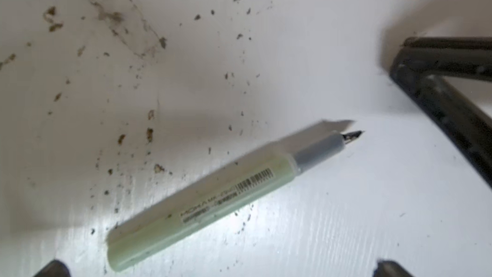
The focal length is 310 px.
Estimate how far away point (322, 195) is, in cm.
15.4
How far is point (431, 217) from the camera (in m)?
0.188
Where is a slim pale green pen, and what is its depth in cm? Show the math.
Position in the image: (267, 175)
Edges: (108, 258), (343, 133)
Apparent size = sqrt((343 - 108)^2 + (258 - 133)^2) = 266 px
True size: about 11.4 cm
Distance = focal length * true size / apparent size = 310 * 11.4 / 266 = 13.3 cm
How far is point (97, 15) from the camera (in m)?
0.106
